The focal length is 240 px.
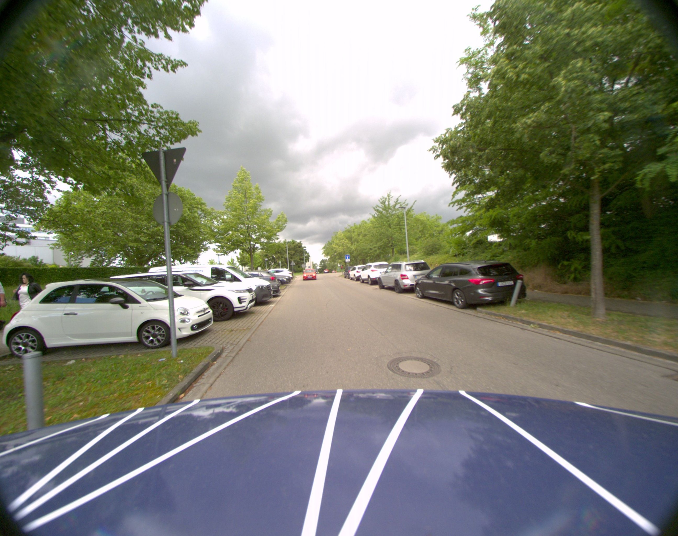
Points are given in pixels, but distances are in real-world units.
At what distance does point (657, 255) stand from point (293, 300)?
41.6ft

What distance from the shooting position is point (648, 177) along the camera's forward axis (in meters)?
3.51

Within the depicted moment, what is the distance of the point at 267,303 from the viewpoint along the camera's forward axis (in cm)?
1014

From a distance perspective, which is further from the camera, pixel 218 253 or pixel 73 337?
pixel 218 253

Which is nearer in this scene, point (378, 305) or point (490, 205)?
point (490, 205)

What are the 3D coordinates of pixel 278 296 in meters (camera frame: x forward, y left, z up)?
(14.17, 3.66, -1.56)

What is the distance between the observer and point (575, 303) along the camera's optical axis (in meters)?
7.02

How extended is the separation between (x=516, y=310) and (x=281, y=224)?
1582cm

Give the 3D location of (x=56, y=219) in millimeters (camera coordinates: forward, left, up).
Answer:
(15918, 18944, 3408)

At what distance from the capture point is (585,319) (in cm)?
541

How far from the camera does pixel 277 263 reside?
2668 inches

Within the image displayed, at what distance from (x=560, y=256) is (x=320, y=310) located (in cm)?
1000

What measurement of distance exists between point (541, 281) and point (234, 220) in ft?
58.6

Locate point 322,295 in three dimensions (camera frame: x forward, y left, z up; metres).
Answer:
(14.04, 1.06, -1.48)

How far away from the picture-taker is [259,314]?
29.1ft

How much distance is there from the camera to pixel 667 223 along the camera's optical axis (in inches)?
249

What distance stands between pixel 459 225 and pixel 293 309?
36.1 ft

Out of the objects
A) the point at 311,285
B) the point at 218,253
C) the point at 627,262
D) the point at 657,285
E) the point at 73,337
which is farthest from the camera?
the point at 311,285

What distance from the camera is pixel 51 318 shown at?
470 centimetres

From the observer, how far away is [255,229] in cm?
1750

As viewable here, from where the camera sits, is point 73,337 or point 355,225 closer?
point 73,337

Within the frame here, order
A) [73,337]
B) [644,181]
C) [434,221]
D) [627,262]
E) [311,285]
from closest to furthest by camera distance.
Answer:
1. [644,181]
2. [73,337]
3. [627,262]
4. [311,285]
5. [434,221]

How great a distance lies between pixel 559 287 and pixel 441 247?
39.3 ft
